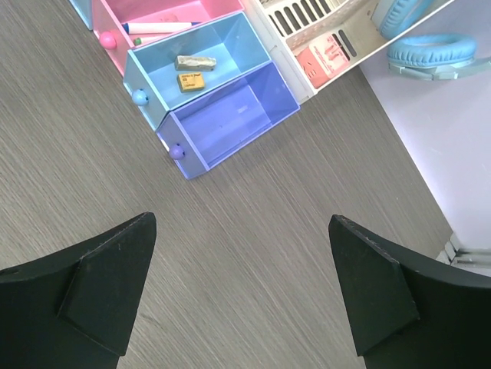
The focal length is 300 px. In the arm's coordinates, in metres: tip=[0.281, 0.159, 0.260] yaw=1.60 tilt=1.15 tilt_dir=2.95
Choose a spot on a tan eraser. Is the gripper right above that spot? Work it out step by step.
Tan eraser: at (185, 63)
Where the gripper would land: (154, 239)
Error right in the picture ≈ 0.016 m
Error up in the picture ≈ 0.226 m
Picture right, in the arm's axes = (cos(yaw), sin(yaw)) = (cos(1.60), sin(1.60)) = (-0.029, 1.000)
Picture up, in the arm's axes = (-sin(yaw), cos(yaw)) = (-1.000, -0.029)
Move = error right · picture right + error up · picture up = 0.016 · (-0.029, 1.000) + 0.226 · (-1.000, -0.029) = (-0.226, 0.009) m
Target = tip + move = (0.281, 0.159) + (-0.226, 0.009) = (0.055, 0.168) m
Length of the move = √((-0.226)² + 0.009²) = 0.226 m
Lined up (within 0.02 m)? 0.226 ≥ 0.02, so no
